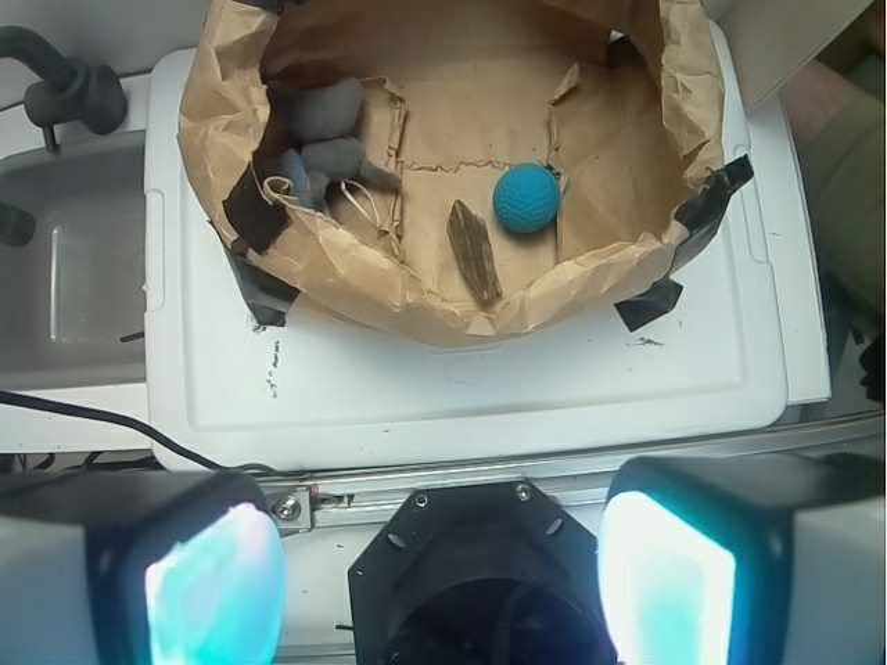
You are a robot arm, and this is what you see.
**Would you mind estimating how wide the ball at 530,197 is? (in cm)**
Approx. 4.0 centimetres

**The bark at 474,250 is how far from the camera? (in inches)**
Approx. 11.0 inches

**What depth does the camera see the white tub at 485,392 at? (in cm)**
Approx. 28.7 centimetres

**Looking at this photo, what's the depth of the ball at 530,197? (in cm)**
Approx. 26.2 centimetres

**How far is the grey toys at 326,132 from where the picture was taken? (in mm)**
Approx. 267 millimetres

